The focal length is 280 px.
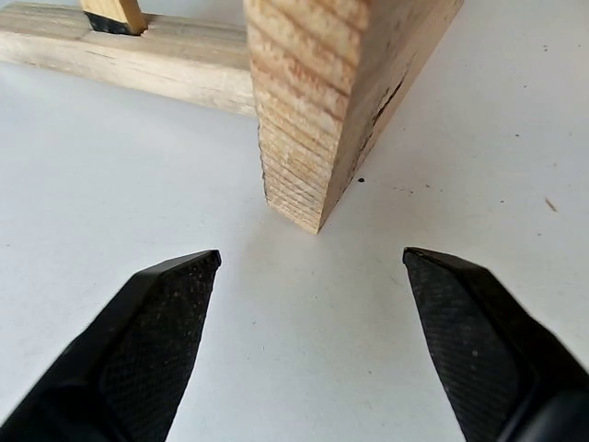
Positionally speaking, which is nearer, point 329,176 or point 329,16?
point 329,16

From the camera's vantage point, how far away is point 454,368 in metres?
0.069

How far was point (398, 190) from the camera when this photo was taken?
0.136 meters

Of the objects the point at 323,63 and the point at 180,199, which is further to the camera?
the point at 180,199

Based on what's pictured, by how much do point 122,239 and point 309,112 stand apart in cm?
10.5

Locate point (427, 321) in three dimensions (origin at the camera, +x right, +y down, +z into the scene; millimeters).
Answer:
(37, 25, 83)

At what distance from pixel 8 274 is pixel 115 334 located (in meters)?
0.116

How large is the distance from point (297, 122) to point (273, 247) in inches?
2.33

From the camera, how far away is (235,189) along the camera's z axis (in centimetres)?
13.7

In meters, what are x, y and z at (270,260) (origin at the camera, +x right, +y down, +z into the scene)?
(-0.014, 0.009, 0.120)

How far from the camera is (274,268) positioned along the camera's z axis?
0.118m

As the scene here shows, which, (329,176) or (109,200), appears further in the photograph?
(109,200)

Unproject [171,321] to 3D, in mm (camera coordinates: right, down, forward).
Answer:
(-32, 21, 69)

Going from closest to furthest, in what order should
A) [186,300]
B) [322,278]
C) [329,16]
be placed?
[329,16] < [186,300] < [322,278]

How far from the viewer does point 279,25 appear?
0.188 feet

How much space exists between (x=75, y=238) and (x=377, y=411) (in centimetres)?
14.6

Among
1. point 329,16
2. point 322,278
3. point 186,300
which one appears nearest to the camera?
point 329,16

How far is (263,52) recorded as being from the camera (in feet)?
0.208

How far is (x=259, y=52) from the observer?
0.064 metres

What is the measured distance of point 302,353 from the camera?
0.337ft

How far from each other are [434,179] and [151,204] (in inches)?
5.46

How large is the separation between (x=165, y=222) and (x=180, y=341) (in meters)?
0.073

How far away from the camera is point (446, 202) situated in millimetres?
131
